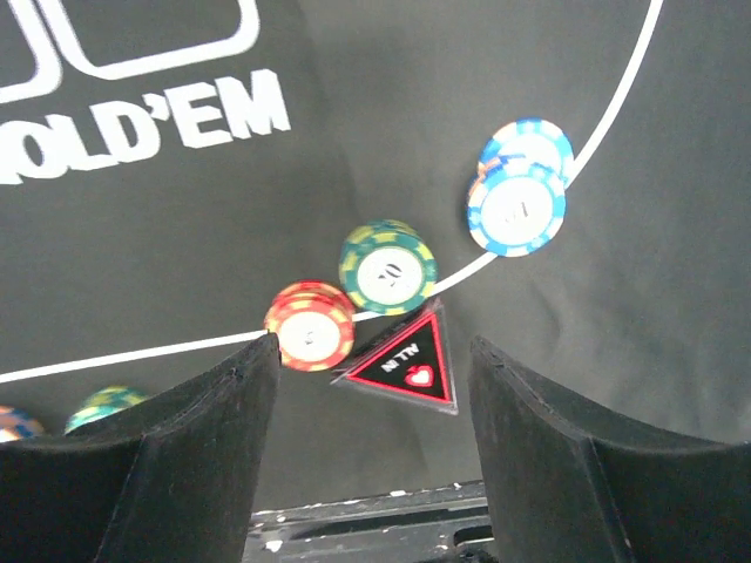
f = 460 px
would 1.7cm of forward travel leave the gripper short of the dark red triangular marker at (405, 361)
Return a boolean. True
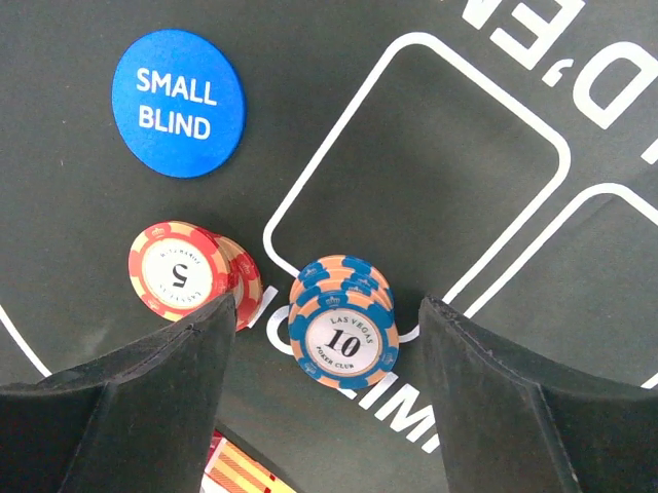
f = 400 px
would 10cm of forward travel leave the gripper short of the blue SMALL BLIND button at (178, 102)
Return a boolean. False
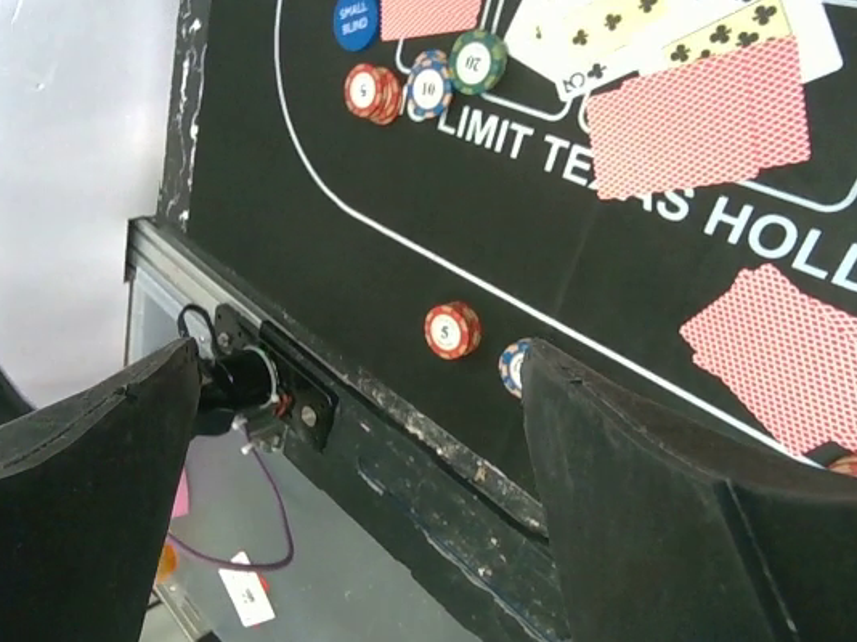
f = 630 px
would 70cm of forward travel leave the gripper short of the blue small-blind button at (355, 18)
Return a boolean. False
